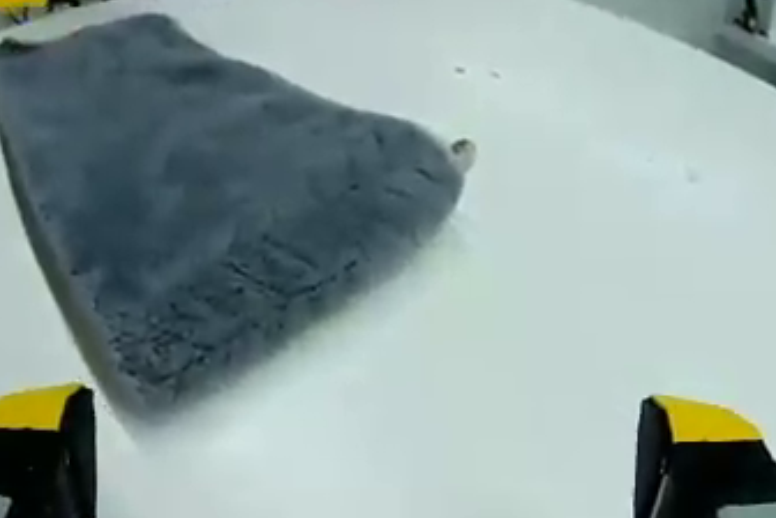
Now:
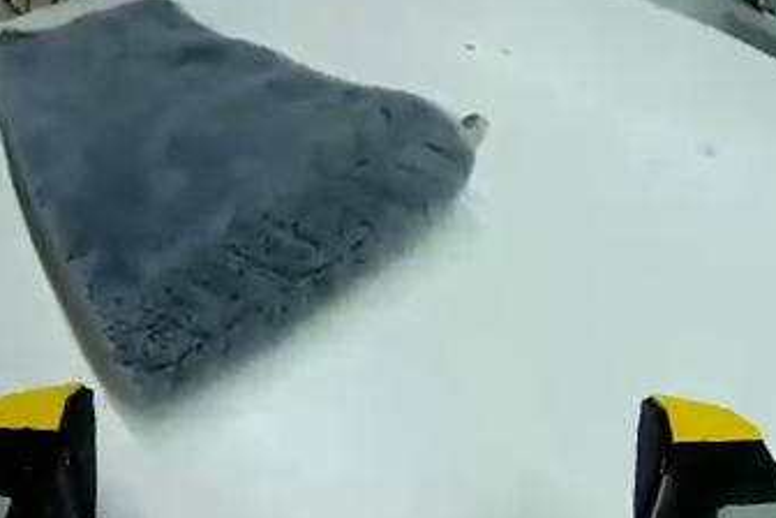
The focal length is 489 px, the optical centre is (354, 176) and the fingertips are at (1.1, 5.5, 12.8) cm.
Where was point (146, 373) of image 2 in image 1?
[150, 384]
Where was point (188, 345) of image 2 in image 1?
[190, 357]
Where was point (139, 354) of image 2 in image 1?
[143, 365]
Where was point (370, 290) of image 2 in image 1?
[361, 307]
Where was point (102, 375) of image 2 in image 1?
[104, 381]
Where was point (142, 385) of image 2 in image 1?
[145, 394]
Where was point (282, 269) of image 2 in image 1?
[279, 287]
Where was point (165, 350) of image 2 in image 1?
[167, 362]
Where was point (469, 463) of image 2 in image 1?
[457, 474]
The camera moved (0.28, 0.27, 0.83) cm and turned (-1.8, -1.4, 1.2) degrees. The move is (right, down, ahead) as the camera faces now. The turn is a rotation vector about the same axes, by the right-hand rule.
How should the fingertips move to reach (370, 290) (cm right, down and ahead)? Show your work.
Match in image 1: (361, 307)
Lens distortion: small
Without the rotation = (361, 307) rotated by (1.8, 1.4, -1.2) degrees = (375, 290)
Parallax in x = 375 - 370 = 5 px, too small to triangulate
Depth by eye ≈ 19.8 cm
Right of the camera = (x - centre x) × depth / focal length = (370 - 354) × 19.8 / 489 = 0.6 cm
Down from the camera = (y - centre y) × depth / focal length = (290 - 176) × 19.8 / 489 = 4.6 cm
Offset = (right, down, depth) - fingertips = (0.6, 4.6, 19.8) - (1.1, 5.5, 12.8) = (-0.5, -0.9, 7.0) cm
Would the fingertips close on that exact spot? no
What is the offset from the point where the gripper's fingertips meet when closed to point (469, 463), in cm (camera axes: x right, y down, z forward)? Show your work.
Match in image 1: (457, 474)
Lens distortion: too large to triangulate
Depth by eye ≈ 13.7 cm
Right of the camera ≈ 3.8 cm
Down from the camera ≈ 9.4 cm
Offset = (right, down, depth) - fingertips = (3.8, 9.4, 13.7) - (1.1, 5.5, 12.8) = (2.7, 3.9, 0.9) cm
Would the fingertips close on that exact spot? no
